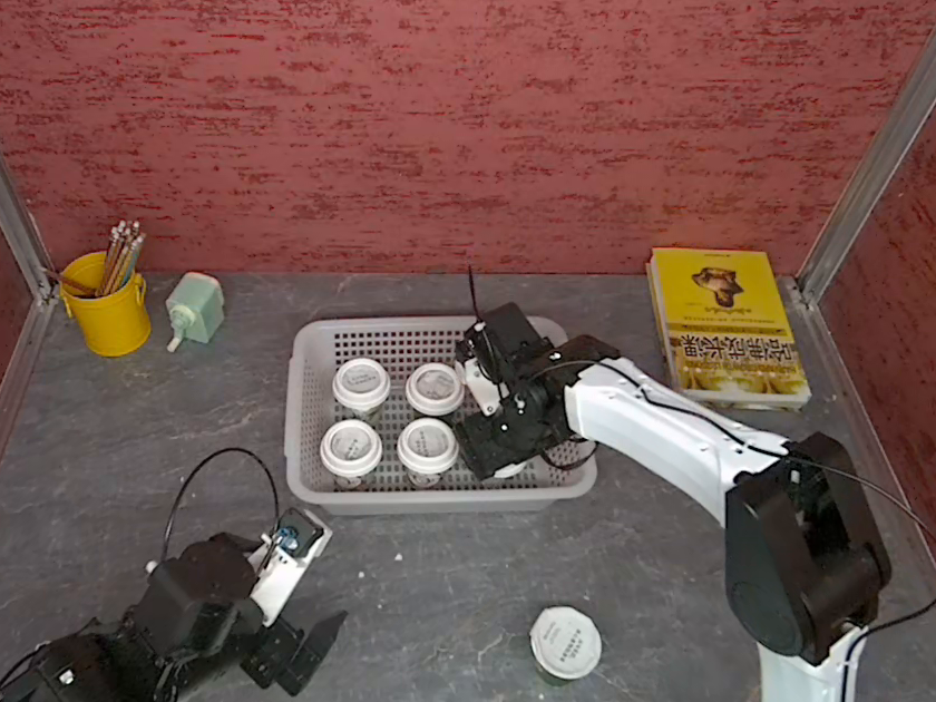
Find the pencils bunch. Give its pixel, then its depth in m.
(124, 245), 1.042 m
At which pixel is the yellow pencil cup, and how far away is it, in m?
(115, 323), 1.105 m
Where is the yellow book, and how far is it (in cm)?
(723, 321), 113.4 cm
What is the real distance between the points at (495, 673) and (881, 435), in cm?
65.5
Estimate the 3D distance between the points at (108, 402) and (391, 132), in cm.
52.4
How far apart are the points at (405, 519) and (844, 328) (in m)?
0.742
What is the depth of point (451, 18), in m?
0.937
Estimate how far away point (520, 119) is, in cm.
105.5
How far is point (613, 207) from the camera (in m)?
1.170
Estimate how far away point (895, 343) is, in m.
1.077
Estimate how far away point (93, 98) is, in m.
1.028
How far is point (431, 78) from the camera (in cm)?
100.4
